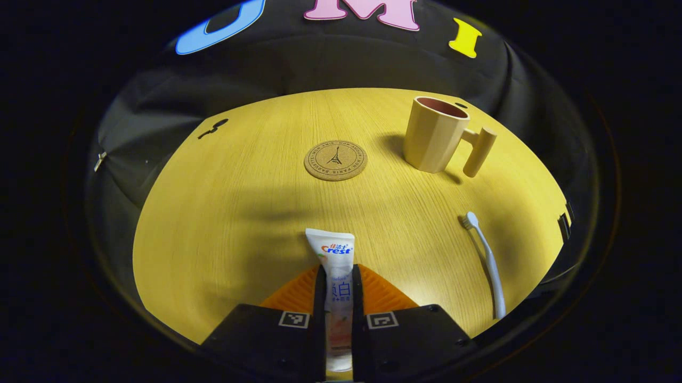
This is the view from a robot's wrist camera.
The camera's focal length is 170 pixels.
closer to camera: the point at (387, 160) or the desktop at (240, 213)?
the desktop at (240, 213)

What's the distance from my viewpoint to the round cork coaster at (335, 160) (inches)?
9.1 inches

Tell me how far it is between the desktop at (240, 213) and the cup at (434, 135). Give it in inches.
10.0 inches

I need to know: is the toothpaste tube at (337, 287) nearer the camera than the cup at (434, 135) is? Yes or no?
yes

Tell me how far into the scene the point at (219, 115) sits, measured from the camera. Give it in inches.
16.3 inches

